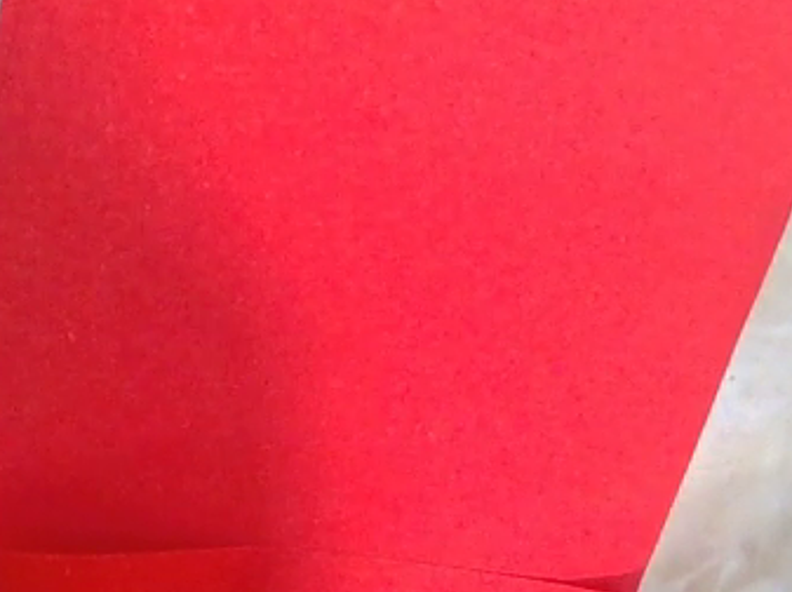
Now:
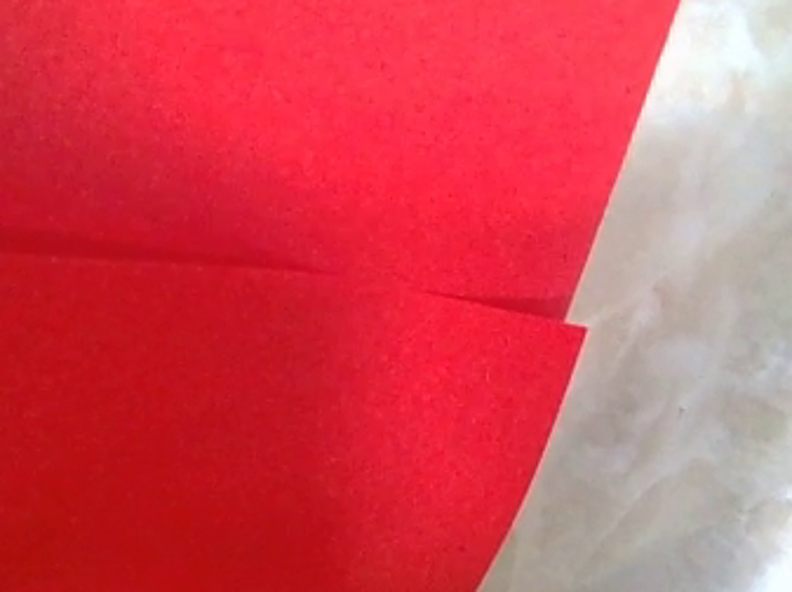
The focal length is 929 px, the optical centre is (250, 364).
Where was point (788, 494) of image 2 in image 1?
out of view
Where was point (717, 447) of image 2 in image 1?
out of view
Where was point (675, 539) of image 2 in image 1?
out of view
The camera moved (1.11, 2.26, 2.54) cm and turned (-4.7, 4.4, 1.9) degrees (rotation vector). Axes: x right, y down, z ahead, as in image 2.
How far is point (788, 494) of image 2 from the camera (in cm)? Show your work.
Match in image 1: out of view, so can't triangulate
Depth by eye ≈ 16.4 cm
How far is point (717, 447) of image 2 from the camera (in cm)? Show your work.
Match in image 1: out of view, so can't triangulate
Depth by eye ≈ 14.0 cm
